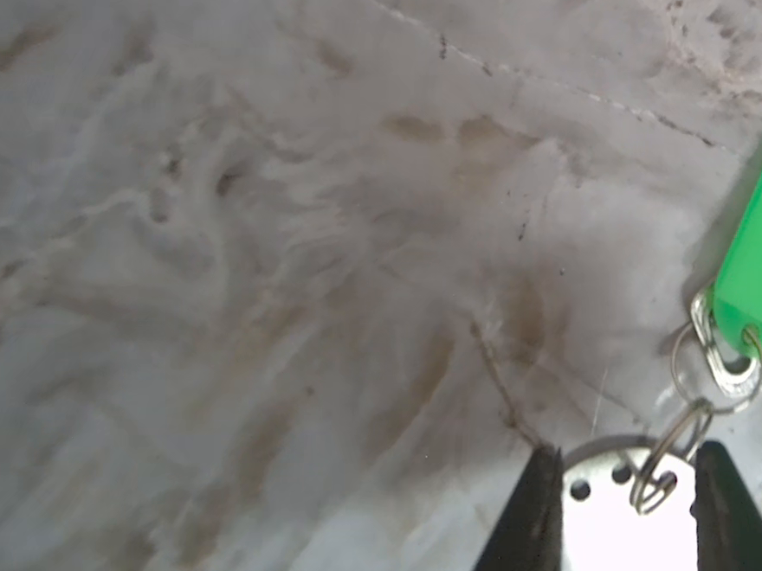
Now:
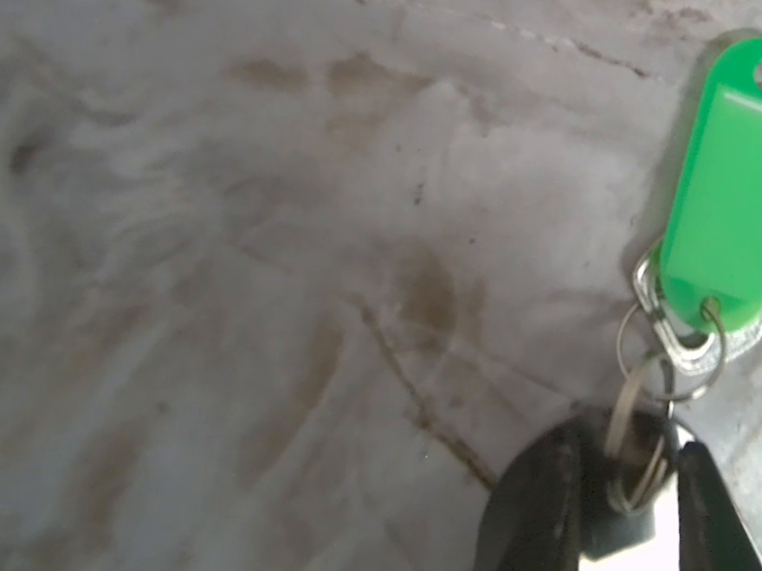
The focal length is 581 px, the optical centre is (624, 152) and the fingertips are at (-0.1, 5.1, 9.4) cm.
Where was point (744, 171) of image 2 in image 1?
out of view
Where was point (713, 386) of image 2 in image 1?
[751, 407]
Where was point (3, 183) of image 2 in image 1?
[209, 203]
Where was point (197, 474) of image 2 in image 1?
[331, 448]
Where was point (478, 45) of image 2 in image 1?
[578, 112]
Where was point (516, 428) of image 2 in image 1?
[587, 434]
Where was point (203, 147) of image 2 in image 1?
[360, 183]
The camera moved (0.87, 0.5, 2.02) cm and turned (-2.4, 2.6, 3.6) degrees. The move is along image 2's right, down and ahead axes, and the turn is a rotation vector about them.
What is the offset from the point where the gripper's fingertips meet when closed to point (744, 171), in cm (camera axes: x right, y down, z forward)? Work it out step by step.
Same point in image 1: out of view, so can't triangulate
Depth by eye ≈ 10.0 cm
Right of the camera = (x − centre x) × depth / focal length = (744 − 624) × 10.0 / 581 = 2.1 cm
Down from the camera = (y − centre y) × depth / focal length = (171 − 152) × 10.0 / 581 = 0.3 cm
From the fingertips = (right, down, depth) − fingertips = (2.1, 0.3, 10.0) − (-0.1, 5.1, 9.4) = (2.2, -4.8, 0.6) cm
If I closed now, would that point be between the fingertips? no
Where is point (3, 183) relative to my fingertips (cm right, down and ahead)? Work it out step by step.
Same point in image 1: (209, 203)
Lens distortion: small
Without the rotation = (209, 203) rotated by (2.4, -2.6, -3.6) degrees = (173, 207)
Parallax in x = 173 − 3 = 170 px
Pixels from centre = 173 − 624 = -451 px
Depth = (focal length × move right − pixels from centre × move ahead) / parallax = (581 × 0.87 − (-451) × 2.02) / 170 = (505.47 − (-911.02)) / 170 = 1416.49 / 170 = 8.3 cm
Right of the camera = (x − centre x) × depth / focal length = (3 − 624) × 8.3 / 581 = -8.9 cm
Down from the camera = (y − centre y) × depth / focal length = (183 − 152) × 8.3 / 581 = 0.4 cm
From the fingertips = (right, down, depth) − fingertips = (-8.9, 0.4, 8.3) − (-0.1, 5.1, 9.4) = (-8.8, -4.7, -1.1) cm
If I closed now, would that point be between the fingertips? no
